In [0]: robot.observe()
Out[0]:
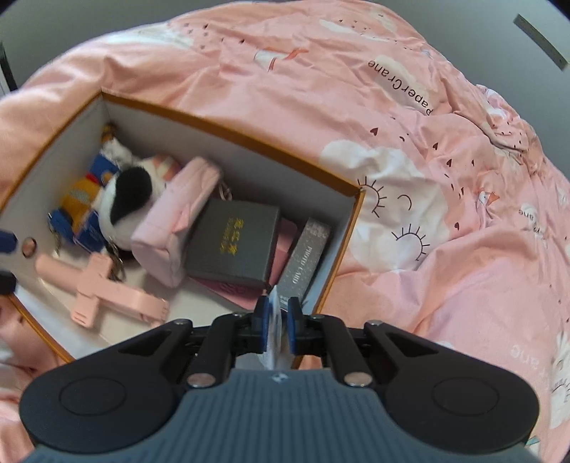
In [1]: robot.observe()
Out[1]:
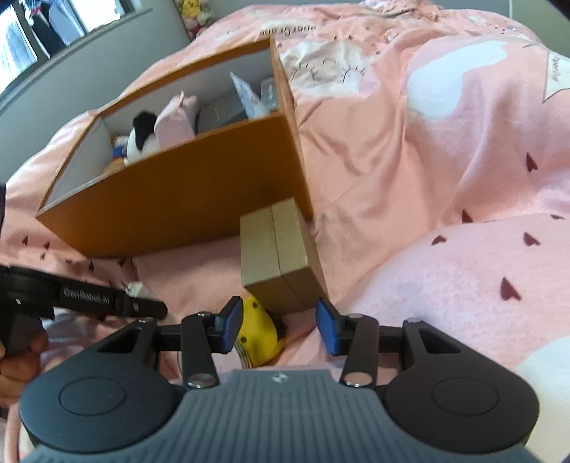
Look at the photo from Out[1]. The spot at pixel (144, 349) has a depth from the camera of 7 centimeters.
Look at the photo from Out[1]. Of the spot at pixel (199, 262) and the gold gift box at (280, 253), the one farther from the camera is the spot at pixel (199, 262).
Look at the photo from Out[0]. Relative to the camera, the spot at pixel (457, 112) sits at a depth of 47 centimeters.
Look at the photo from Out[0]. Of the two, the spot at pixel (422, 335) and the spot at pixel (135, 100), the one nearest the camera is the spot at pixel (135, 100).
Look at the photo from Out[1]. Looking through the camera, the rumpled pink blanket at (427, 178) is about 22 centimeters away.
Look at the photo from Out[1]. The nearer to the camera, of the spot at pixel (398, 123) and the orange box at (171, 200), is the orange box at (171, 200).
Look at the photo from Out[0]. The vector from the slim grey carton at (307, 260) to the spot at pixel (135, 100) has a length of 23 centimeters.
